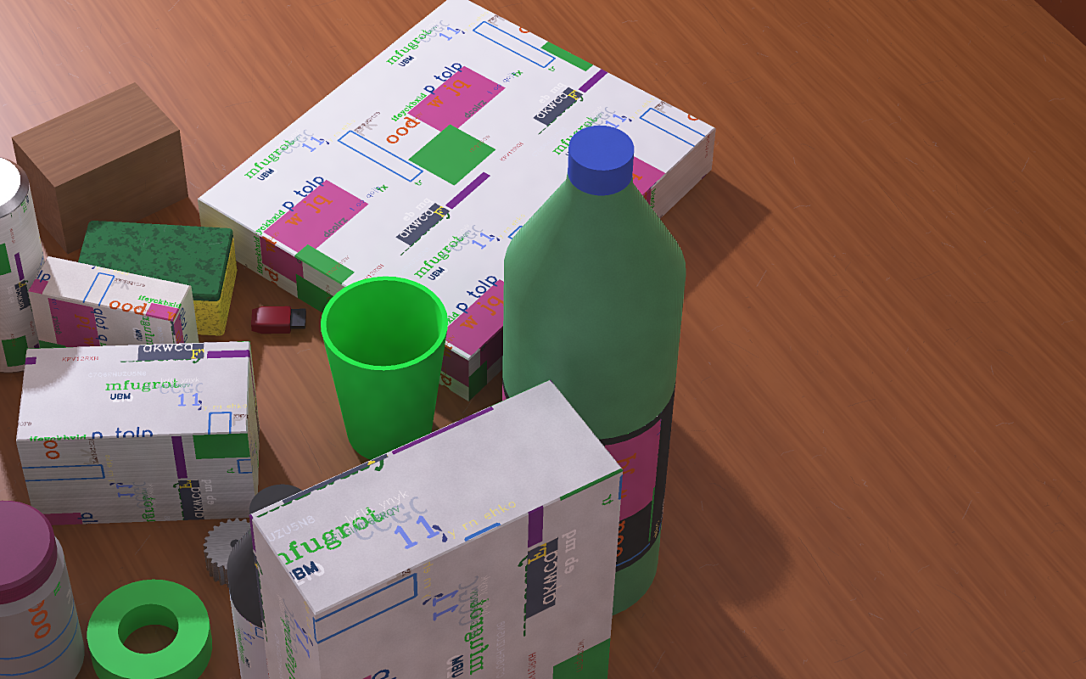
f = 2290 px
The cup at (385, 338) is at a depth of 132 cm.
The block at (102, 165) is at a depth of 140 cm.
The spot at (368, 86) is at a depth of 148 cm.
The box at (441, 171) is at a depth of 143 cm.
